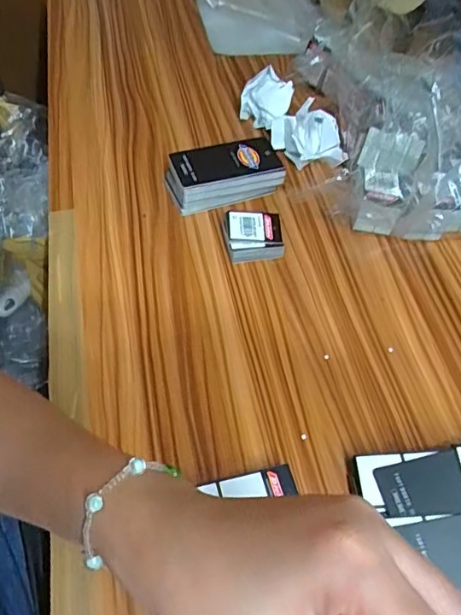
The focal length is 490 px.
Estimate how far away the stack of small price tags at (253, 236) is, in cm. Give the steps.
Edge pixels: (224, 236), (282, 236)
Physical size ≈ 5.7 cm
Size in pixels = 282 - 224 = 58 px
Depth = focal length * physical size / size in pixels = 490 * 5.7 / 58 = 48.2 cm
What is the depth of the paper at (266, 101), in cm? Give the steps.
Edge pixels: (291, 80), (255, 128)
Physical size ≈ 6.9 cm
Size in pixels = sqrt((291 - 255)^2 + (128 - 80)^2) = 60 px
Depth = focal length * physical size / size in pixels = 490 * 6.9 / 60 = 56.4 cm
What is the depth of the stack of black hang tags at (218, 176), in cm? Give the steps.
Edge pixels: (167, 189), (282, 161)
Physical size ≈ 12.1 cm
Size in pixels = sqrt((282 - 167)^2 + (189 - 161)^2) = 118 px
Depth = focal length * physical size / size in pixels = 490 * 12.1 / 118 = 50.2 cm
